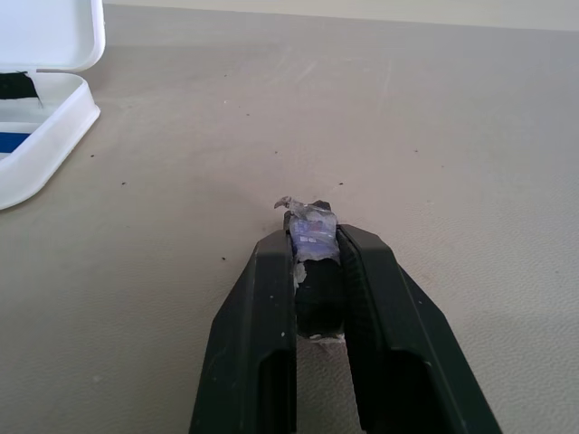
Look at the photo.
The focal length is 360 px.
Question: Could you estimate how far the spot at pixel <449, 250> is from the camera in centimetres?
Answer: 11.7 cm

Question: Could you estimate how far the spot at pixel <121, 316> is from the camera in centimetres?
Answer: 9.7 cm

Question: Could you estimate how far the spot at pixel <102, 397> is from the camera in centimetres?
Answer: 8.1 cm

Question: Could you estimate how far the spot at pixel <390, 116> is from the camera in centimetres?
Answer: 19.1 cm

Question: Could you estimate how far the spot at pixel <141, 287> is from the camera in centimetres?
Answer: 10.4 cm

